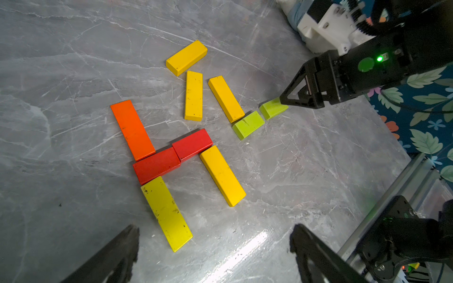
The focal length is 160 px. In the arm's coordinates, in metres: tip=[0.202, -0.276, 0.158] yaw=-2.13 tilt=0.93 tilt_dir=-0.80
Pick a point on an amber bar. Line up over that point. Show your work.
Amber bar: at (221, 175)
Where the gripper would land: (188, 225)
Error right in the picture ≈ 0.045 m
Error up in the picture ≈ 0.065 m
Picture right, in the arm's axes = (cos(yaw), sin(yaw)) = (cos(-2.13), sin(-2.13)) = (-0.531, -0.848)
Picture up, in the arm's axes = (-sin(yaw), cos(yaw)) = (0.848, -0.531)
Move = error right × picture right + error up × picture up = 0.045 × (-0.531, -0.848) + 0.065 × (0.848, -0.531) = (0.031, -0.073) m
Target = tip + move = (0.202, -0.276) + (0.031, -0.073) = (0.233, -0.349) m
Length of the move = √(0.031² + (-0.073)²) = 0.079 m
Lined up before the move (within 0.02 m)? 0.079 ≥ 0.02, so no
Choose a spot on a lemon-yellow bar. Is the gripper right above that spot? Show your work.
Lemon-yellow bar: at (166, 213)
Where the gripper would land: (188, 225)
Error right in the picture ≈ -0.030 m
Error up in the picture ≈ 0.014 m
Picture right, in the arm's axes = (cos(yaw), sin(yaw)) = (cos(-2.13), sin(-2.13)) = (-0.531, -0.848)
Picture up, in the arm's axes = (-sin(yaw), cos(yaw)) = (0.848, -0.531)
Move = error right × picture right + error up × picture up = -0.030 × (-0.531, -0.848) + 0.014 × (0.848, -0.531) = (0.028, 0.018) m
Target = tip + move = (0.202, -0.276) + (0.028, 0.018) = (0.230, -0.258) m
Length of the move = √(0.028² + 0.018²) = 0.033 m
Lined up (within 0.02 m)? 0.033 ≥ 0.02, so no
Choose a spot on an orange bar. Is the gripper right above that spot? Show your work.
Orange bar: at (132, 130)
Where the gripper would land: (188, 225)
Error right in the picture ≈ -0.091 m
Error up in the picture ≈ 0.119 m
Picture right, in the arm's axes = (cos(yaw), sin(yaw)) = (cos(-2.13), sin(-2.13)) = (-0.531, -0.848)
Picture up, in the arm's axes = (-sin(yaw), cos(yaw)) = (0.848, -0.531)
Move = error right × picture right + error up × picture up = -0.091 × (-0.531, -0.848) + 0.119 × (0.848, -0.531) = (0.149, 0.014) m
Target = tip + move = (0.202, -0.276) + (0.149, 0.014) = (0.351, -0.262) m
Length of the move = √(0.149² + 0.014²) = 0.150 m
Lined up (within 0.02 m)? 0.150 ≥ 0.02, so no
